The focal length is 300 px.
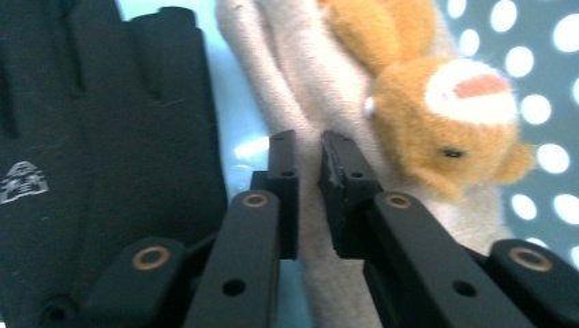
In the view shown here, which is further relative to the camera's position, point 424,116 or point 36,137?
point 36,137

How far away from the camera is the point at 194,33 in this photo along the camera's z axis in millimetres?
113

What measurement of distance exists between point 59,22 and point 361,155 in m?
0.119

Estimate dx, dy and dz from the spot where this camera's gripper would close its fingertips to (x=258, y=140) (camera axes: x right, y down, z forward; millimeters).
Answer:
(-24, -13, 20)

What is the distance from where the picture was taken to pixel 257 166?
13.0 centimetres

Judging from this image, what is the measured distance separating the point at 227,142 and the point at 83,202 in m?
0.057

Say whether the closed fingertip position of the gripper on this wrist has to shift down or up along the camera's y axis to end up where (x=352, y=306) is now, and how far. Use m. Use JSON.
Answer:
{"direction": "down", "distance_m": 0.042}

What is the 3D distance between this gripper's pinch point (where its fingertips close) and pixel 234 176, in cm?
3.8

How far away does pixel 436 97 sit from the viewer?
71 millimetres

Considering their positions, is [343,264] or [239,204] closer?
[239,204]

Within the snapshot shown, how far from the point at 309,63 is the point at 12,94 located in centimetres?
10.2

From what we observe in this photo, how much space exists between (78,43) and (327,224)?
0.109 m

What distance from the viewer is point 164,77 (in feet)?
0.349

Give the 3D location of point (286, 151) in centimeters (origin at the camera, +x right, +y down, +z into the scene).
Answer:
(-0.1, -0.4, 8.6)

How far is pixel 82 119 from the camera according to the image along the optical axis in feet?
0.330

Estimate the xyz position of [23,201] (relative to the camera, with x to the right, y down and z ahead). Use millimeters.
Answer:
(-85, 12, 94)

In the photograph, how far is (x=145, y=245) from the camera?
0.198ft

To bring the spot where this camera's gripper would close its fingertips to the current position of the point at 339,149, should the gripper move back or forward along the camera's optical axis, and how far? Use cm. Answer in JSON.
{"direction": "back", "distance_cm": 2.7}

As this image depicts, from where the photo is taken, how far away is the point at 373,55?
0.087 metres

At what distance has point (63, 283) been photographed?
0.092 meters

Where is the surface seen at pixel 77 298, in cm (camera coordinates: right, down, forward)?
(-6.7, 4.2, 9.2)

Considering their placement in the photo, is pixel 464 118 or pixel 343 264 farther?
pixel 343 264

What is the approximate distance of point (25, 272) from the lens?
92mm

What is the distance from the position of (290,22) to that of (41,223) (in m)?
0.102

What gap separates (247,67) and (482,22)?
7.6cm
